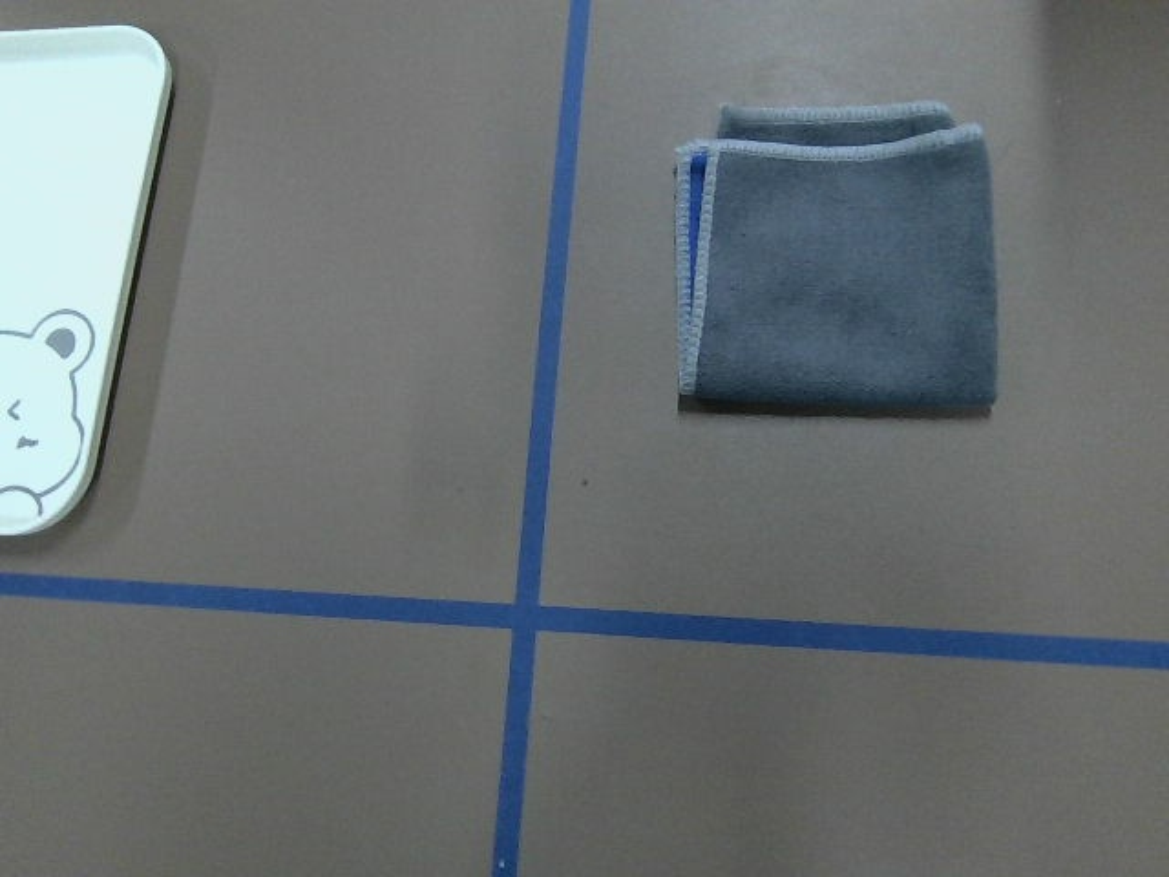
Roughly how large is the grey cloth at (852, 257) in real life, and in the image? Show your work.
True span ≈ 12.9 cm
Endpoints: (679, 261), (993, 255)
Span in the image = sqrt((993 - 679)^2 + (261 - 255)^2) = 314 px
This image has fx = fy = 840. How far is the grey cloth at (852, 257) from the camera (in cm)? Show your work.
Depth = focal length * true span / span in the image = 840 * 12.9 / 314 = 34.5 cm
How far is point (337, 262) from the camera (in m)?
0.401
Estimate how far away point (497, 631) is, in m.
0.349
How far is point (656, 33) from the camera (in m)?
0.408
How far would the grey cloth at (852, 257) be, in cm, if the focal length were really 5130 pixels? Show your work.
Depth = focal length * true span / span in the image = 5130 * 12.9 / 314 = 210.8 cm
